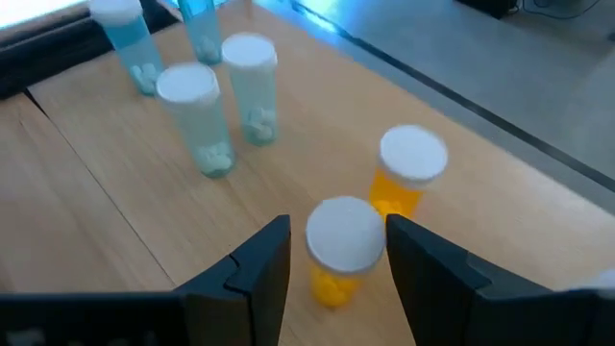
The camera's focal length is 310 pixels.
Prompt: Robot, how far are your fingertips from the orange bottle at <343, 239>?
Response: 0.011 meters.

